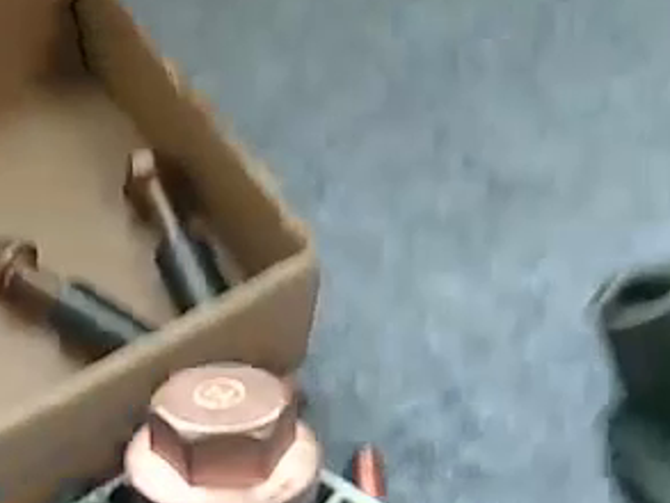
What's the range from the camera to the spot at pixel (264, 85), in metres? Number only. 0.378
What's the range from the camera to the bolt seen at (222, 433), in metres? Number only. 0.110
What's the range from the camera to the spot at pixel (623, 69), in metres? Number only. 0.395
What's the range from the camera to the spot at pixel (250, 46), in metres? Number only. 0.387
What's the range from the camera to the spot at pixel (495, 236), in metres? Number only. 0.350
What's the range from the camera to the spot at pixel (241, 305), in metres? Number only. 0.269
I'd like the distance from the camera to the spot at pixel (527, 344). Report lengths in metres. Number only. 0.329
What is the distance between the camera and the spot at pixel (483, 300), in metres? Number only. 0.337
